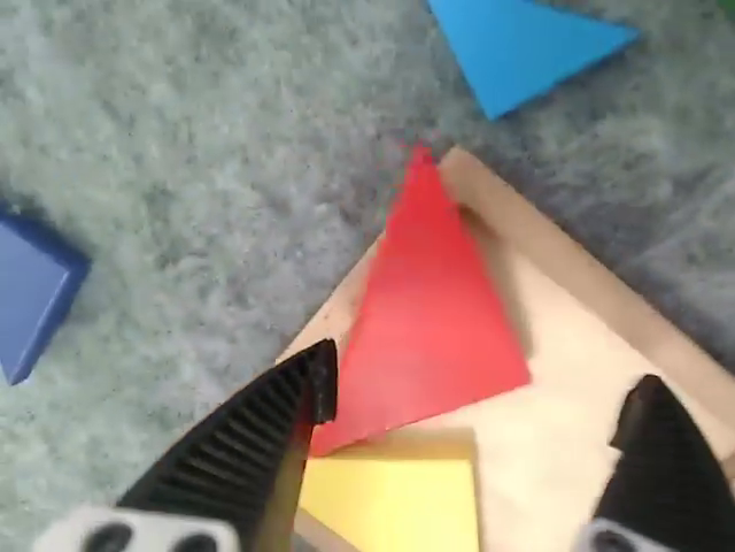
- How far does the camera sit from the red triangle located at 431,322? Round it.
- 0.15 metres
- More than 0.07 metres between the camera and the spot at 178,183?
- yes
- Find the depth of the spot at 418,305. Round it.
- 0.15 metres
